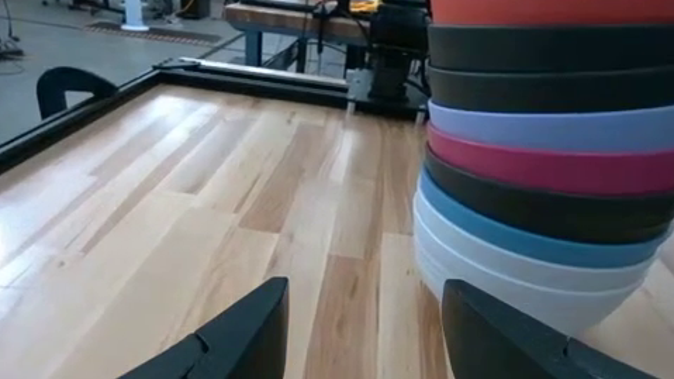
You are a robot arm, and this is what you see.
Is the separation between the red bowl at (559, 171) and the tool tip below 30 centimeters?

Yes.

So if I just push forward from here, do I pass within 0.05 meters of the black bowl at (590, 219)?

No.

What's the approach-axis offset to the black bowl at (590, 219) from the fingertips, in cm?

10.6 centimeters along the approach axis.

